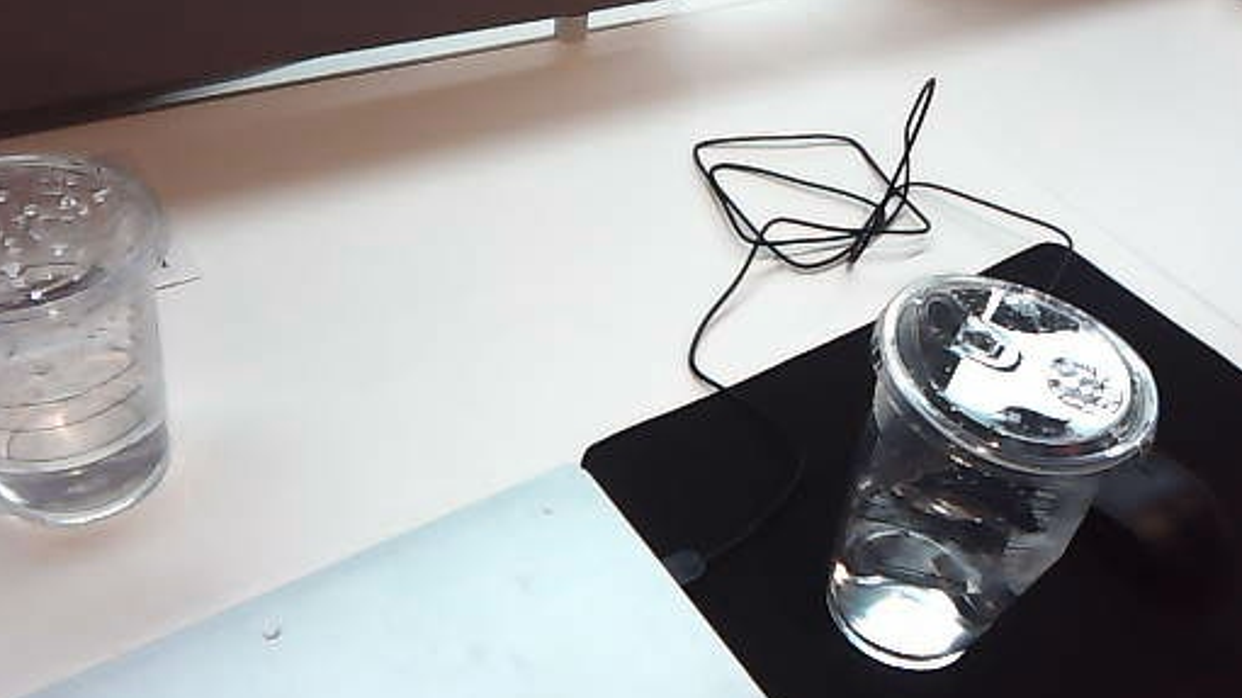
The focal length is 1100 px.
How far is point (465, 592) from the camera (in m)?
0.425
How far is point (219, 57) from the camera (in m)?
0.639
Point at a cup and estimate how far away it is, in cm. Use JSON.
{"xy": [1012, 397], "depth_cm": 35.6}
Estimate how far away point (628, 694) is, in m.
0.406
